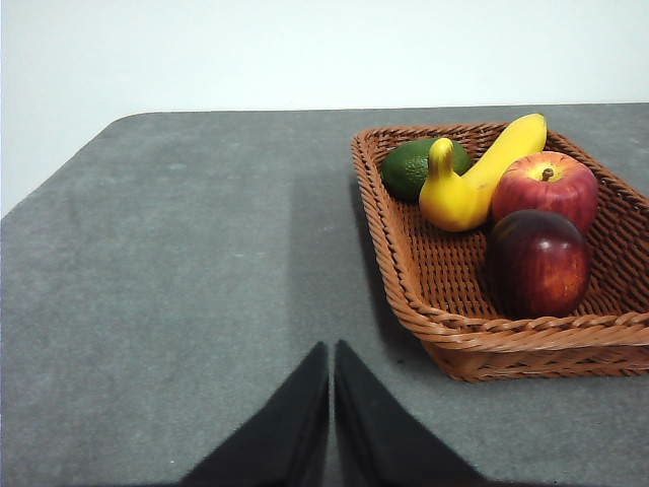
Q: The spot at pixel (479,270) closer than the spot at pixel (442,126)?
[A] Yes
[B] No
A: [A]
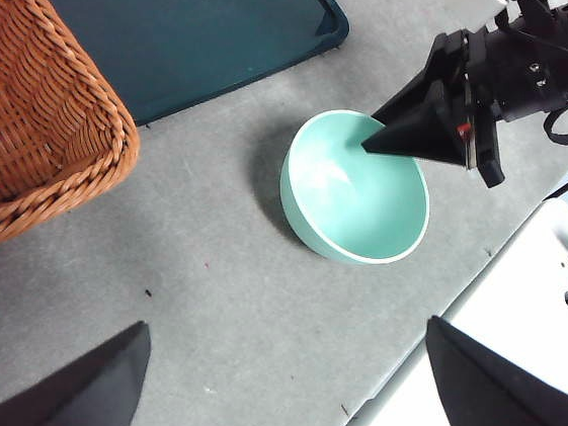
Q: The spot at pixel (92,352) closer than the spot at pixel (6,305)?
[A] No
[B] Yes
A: [B]
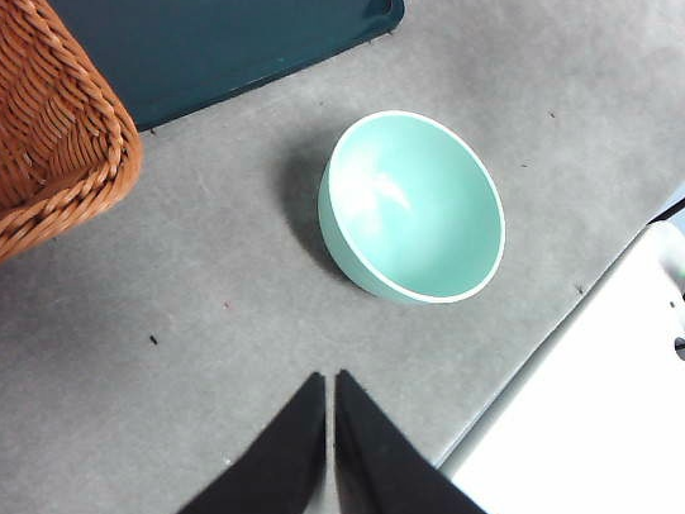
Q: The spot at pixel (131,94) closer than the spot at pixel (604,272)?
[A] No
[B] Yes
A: [B]
